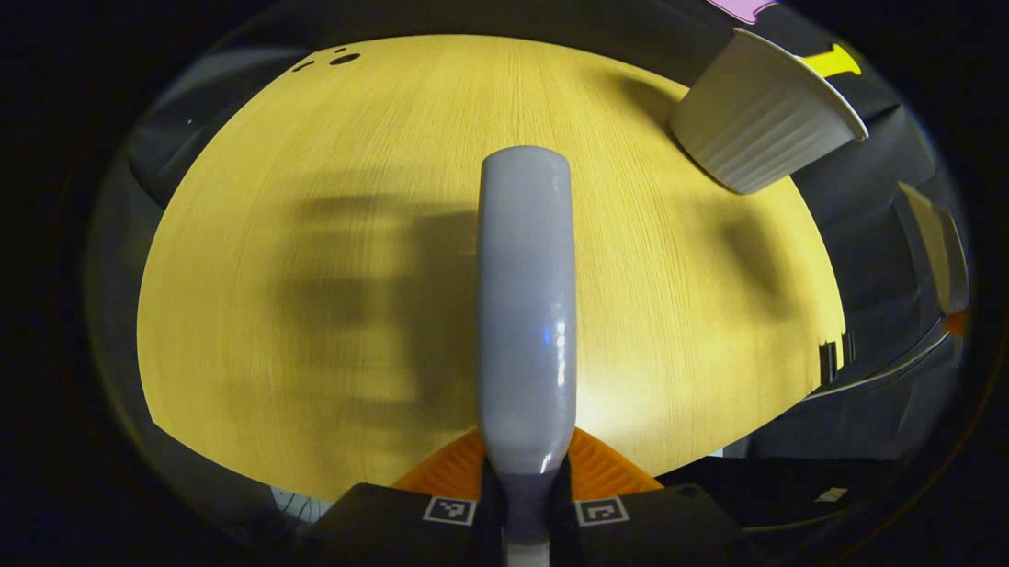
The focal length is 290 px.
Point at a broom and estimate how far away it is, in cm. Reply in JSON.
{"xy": [527, 305], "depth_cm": 10.7}
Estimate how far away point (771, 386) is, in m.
0.238
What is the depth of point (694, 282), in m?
0.239
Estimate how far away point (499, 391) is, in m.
0.100
